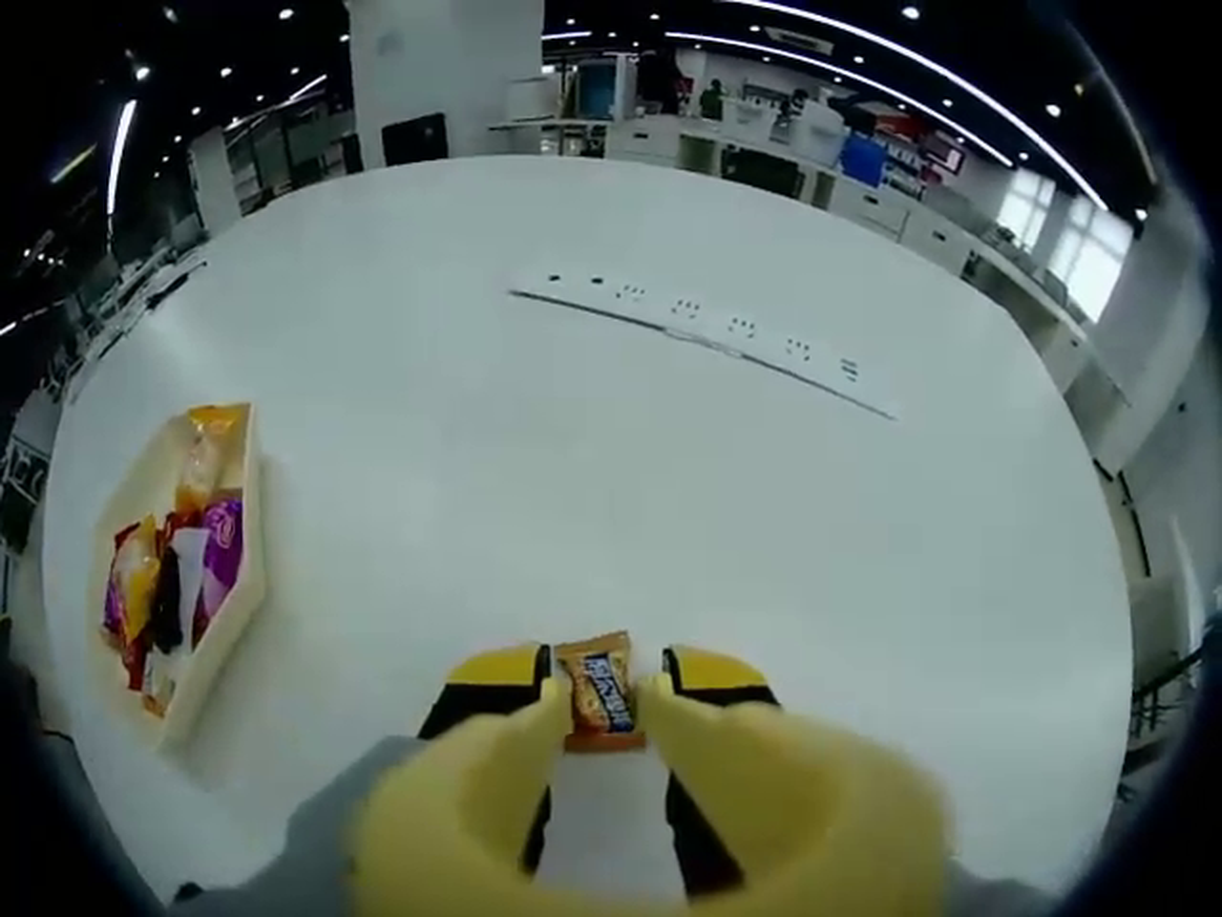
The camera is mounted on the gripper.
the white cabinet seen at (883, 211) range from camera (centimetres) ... 125.6
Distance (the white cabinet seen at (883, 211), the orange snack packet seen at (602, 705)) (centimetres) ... 212.1
